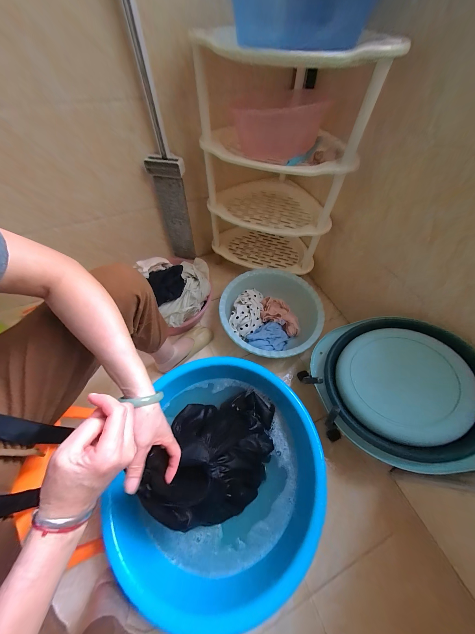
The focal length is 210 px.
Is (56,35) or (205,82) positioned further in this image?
(205,82)

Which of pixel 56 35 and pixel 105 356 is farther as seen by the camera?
pixel 56 35

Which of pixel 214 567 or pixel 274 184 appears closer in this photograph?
pixel 214 567

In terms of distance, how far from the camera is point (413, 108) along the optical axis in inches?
20.05

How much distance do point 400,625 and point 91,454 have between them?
77.6 cm

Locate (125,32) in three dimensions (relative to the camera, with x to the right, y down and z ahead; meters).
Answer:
(-0.255, -0.646, 0.473)

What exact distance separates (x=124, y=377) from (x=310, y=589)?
2.189ft

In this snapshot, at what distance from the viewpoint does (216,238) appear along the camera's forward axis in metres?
0.988

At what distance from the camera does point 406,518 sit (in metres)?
0.543

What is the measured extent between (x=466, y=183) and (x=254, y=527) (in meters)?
0.905

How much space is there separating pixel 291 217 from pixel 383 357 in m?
0.601

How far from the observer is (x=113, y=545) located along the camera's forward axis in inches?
15.82

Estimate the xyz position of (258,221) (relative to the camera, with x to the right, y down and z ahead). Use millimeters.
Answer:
(83, -375, 815)

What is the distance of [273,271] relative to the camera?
868mm

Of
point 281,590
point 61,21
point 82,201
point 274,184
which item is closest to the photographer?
point 281,590

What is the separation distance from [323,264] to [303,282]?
0.641 feet

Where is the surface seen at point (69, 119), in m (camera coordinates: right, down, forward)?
(-0.439, -0.515, 0.543)

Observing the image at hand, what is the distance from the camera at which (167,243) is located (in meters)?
0.933

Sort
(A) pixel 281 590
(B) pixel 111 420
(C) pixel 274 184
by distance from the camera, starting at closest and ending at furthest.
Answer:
1. (B) pixel 111 420
2. (A) pixel 281 590
3. (C) pixel 274 184

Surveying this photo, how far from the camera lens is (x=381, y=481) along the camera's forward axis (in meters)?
0.585

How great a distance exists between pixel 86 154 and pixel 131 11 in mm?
327

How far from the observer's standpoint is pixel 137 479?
0.289 m

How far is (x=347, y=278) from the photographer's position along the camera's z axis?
854mm
